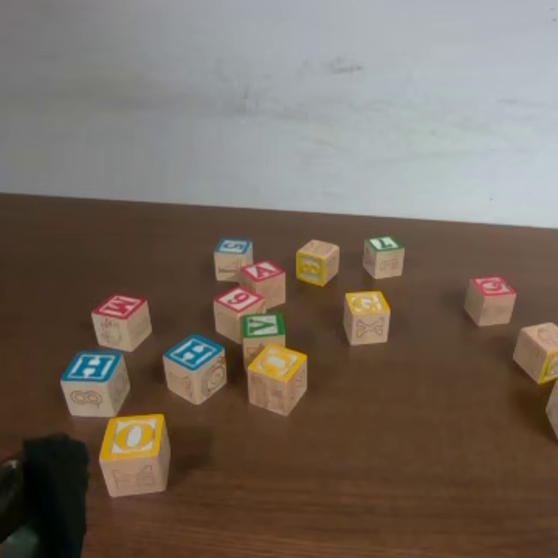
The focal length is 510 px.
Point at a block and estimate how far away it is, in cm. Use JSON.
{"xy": [135, 456], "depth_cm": 26.2}
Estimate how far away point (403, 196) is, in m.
0.610
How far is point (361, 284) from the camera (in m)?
0.482
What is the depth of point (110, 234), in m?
0.556
